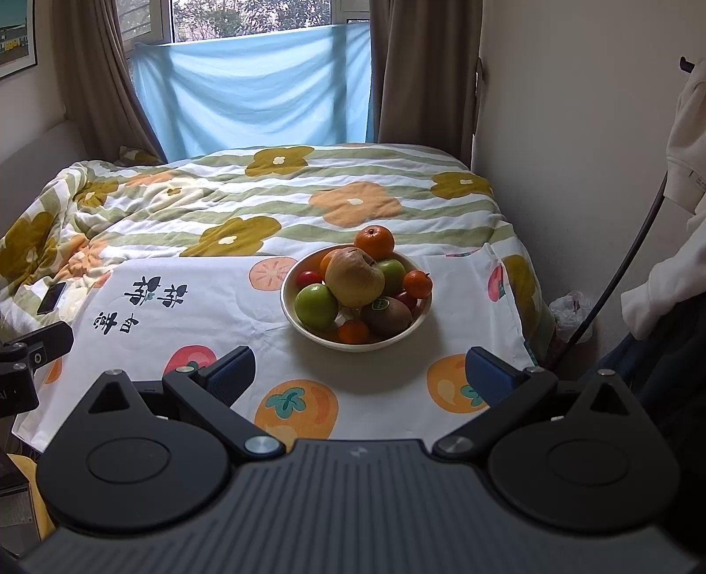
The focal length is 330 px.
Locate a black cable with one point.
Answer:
[617, 273]

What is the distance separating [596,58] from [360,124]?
1265 millimetres

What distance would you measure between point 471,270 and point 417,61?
1212 millimetres

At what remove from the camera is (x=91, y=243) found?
90.3 cm

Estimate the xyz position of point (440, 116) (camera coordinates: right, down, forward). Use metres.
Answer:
(0.410, -0.771, 1.463)

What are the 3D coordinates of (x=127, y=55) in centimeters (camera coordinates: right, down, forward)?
(-125.0, -118.3, 115.7)

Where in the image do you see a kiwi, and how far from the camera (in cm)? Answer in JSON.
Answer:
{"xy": [387, 314], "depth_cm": 39.1}

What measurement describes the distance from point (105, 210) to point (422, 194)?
1221mm

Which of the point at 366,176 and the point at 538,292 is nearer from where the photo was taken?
the point at 538,292

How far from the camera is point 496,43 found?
1040 millimetres

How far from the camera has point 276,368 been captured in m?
0.380

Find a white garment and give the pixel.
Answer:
(688, 145)

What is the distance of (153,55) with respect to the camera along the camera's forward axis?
121.1cm

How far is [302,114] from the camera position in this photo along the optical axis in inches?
61.78

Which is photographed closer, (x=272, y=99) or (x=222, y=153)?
(x=222, y=153)

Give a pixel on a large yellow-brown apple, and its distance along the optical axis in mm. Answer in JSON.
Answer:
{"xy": [354, 277], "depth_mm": 377}

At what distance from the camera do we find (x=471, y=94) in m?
1.307

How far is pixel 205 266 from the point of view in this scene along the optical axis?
524mm

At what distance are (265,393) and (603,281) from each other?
2.838 ft

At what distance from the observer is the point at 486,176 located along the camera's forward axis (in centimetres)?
139.5

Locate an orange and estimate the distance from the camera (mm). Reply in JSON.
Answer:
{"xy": [373, 240], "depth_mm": 457}

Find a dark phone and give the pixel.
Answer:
(52, 298)
